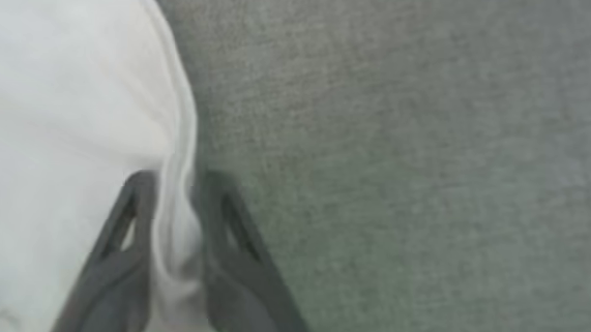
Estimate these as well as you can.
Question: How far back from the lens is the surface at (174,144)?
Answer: About 4.1 inches.

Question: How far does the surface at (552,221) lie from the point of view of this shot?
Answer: Around 4.7 inches.

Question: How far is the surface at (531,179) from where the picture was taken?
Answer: It's roughly 4.7 inches from the lens.

